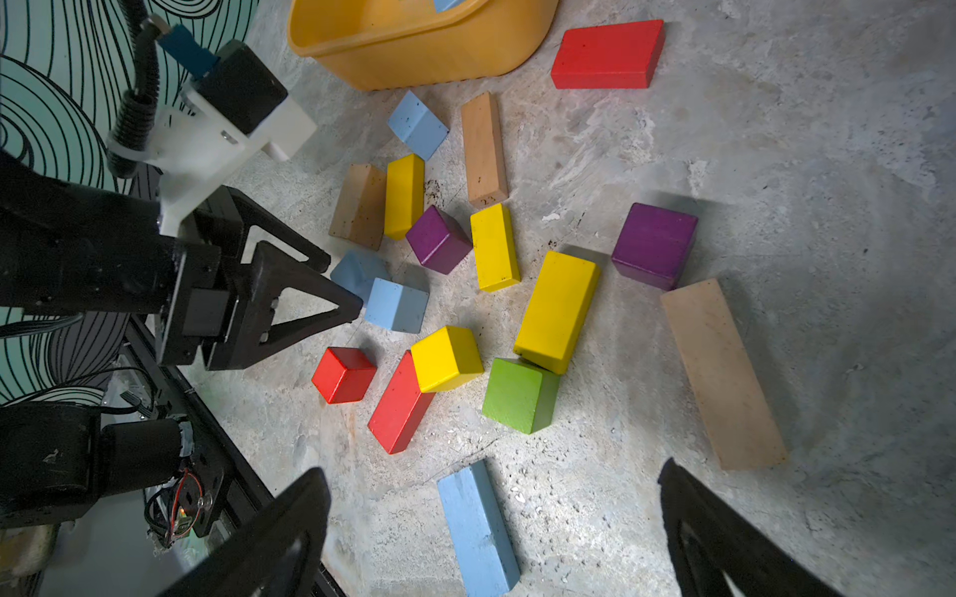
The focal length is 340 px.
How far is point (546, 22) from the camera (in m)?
0.222
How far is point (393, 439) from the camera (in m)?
0.226
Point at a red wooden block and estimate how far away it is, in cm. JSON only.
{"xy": [609, 56], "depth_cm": 20.2}
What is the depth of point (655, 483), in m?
0.166
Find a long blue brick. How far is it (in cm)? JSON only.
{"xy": [473, 515], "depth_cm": 19.3}
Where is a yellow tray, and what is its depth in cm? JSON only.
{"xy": [386, 44], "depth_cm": 24.5}
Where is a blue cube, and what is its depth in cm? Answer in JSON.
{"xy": [416, 125], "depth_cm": 25.1}
